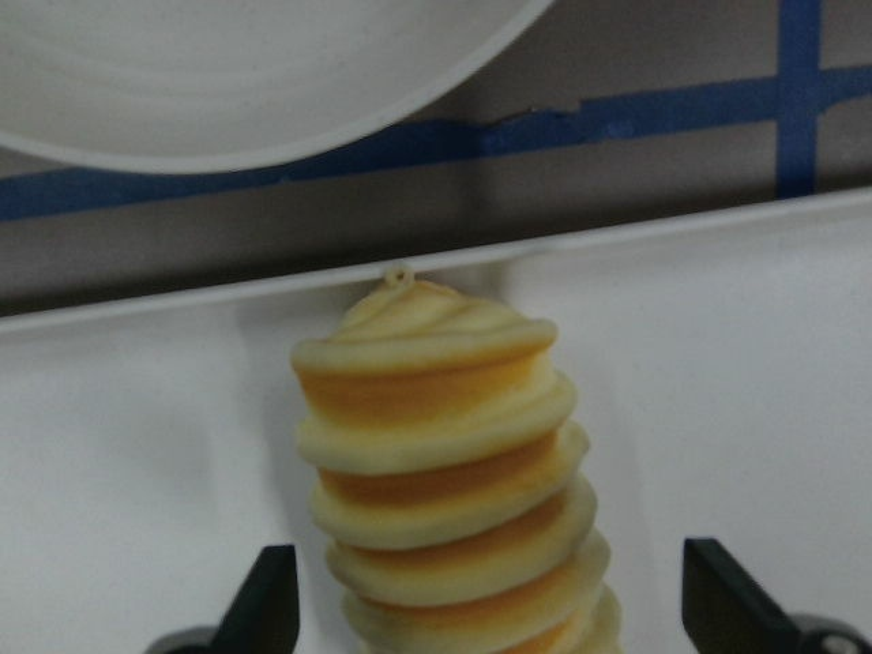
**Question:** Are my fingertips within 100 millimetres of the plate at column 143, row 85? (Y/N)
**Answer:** N.

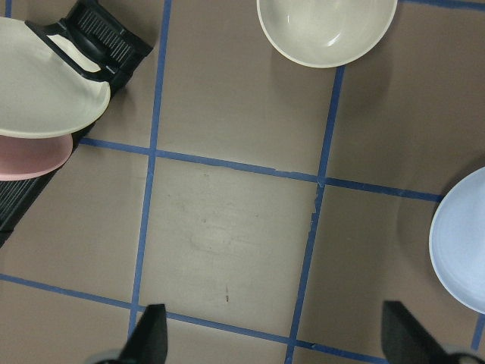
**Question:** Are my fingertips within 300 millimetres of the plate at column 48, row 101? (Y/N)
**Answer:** N.

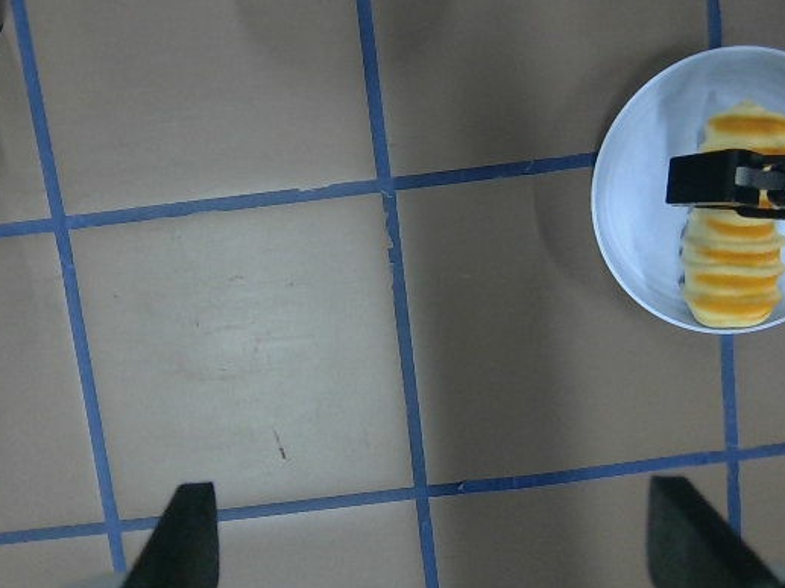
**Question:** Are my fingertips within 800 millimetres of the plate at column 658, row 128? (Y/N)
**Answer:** Y.

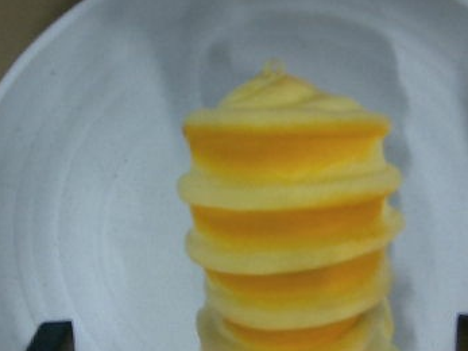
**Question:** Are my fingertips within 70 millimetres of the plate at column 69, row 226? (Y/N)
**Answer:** N.

